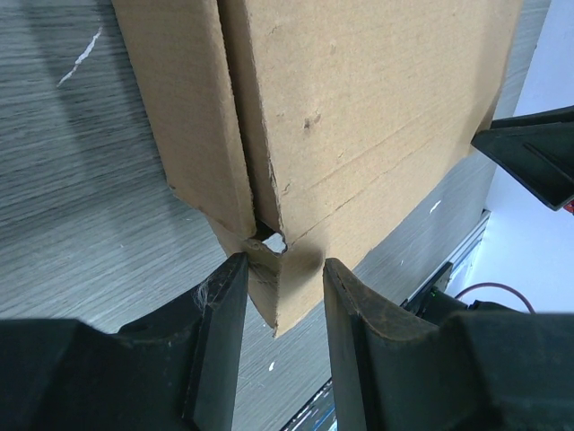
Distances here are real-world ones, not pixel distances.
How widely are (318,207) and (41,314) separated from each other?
12.6 cm

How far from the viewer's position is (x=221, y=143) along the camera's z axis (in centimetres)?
10.7

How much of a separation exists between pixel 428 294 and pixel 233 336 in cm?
54.8

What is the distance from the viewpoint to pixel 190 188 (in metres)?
0.144

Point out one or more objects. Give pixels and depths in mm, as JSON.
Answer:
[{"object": "box", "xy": [359, 118], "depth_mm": 138}]

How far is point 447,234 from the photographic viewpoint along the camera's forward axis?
58.8cm

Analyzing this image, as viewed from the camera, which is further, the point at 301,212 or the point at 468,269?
the point at 468,269

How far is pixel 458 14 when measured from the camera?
181 mm

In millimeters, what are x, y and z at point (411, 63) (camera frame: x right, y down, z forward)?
(56, -70, 158)

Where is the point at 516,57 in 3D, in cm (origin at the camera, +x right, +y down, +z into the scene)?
(33.1, -23.1, 50.1)

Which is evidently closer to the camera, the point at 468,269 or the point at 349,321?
the point at 349,321

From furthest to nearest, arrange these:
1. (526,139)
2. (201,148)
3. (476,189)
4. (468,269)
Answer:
(468,269), (476,189), (526,139), (201,148)

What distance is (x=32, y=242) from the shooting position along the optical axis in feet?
0.442

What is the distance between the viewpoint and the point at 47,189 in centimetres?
13.2

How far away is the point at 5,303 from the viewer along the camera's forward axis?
13.6cm

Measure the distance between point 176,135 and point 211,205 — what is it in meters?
0.029

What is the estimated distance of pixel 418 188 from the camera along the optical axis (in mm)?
229

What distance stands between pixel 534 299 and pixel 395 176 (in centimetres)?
79.5
